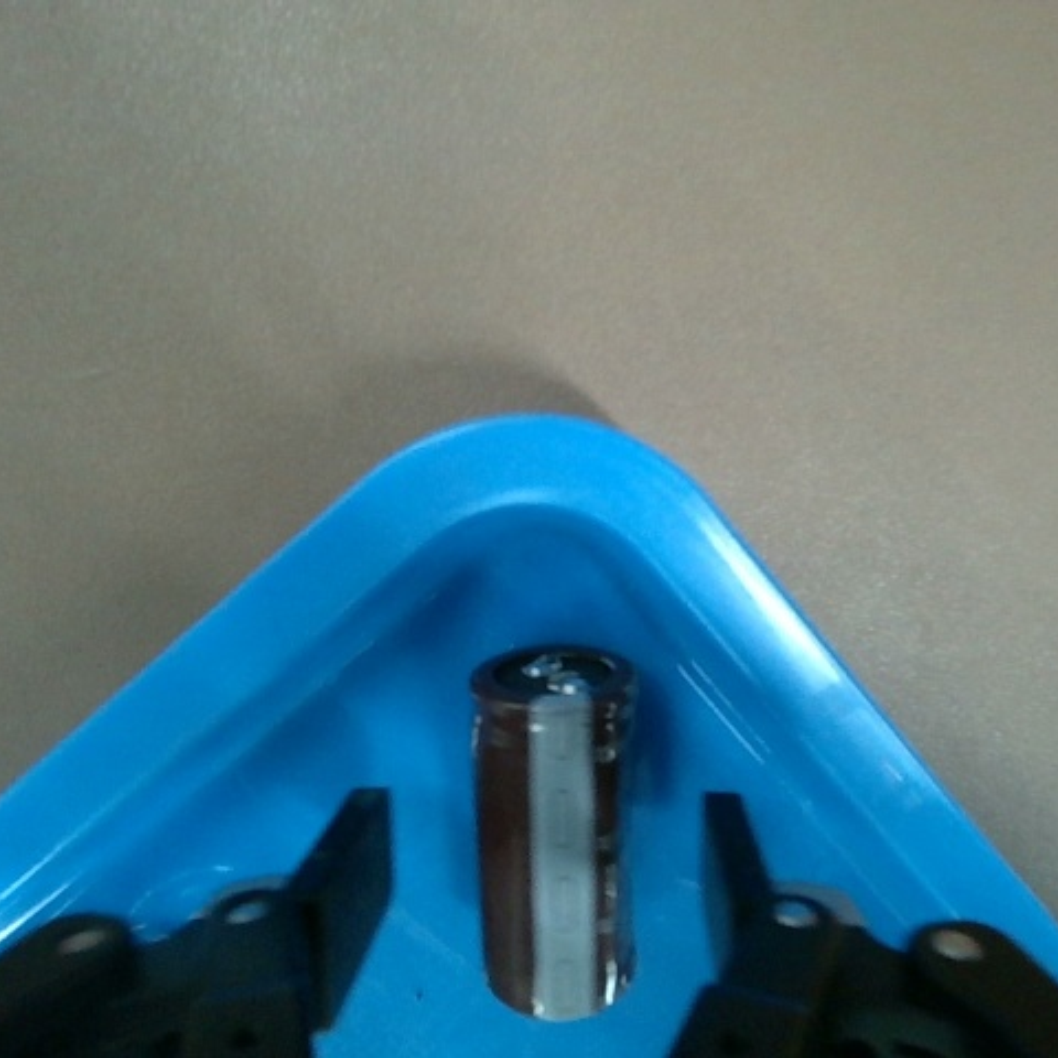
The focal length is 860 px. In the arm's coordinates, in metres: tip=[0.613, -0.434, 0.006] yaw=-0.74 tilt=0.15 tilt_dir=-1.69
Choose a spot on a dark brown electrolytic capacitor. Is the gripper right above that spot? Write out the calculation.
Dark brown electrolytic capacitor: at (556, 849)
Spot straight below the gripper: (544, 861)
Offset right in the picture ≈ 0.003 m
Offset up in the picture ≈ 0.016 m
Picture right, in the arm's axes = (cos(yaw), sin(yaw)) = (cos(-0.74), sin(-0.74)) = (0.738, -0.674)
Picture up, in the arm's axes = (-sin(yaw), cos(yaw)) = (0.674, 0.738)
Move = offset right · picture right + offset up · picture up = 0.003 · (0.738, -0.674) + 0.016 · (0.674, 0.738) = (0.013, 0.010) m
Target = tip + move = (0.613, -0.434) + (0.013, 0.010) = (0.626, -0.424) m
Distance to move = √(0.013² + 0.010²) = 0.016 m
Lined up (within 0.02 m)? 0.016 < 0.02, so yes
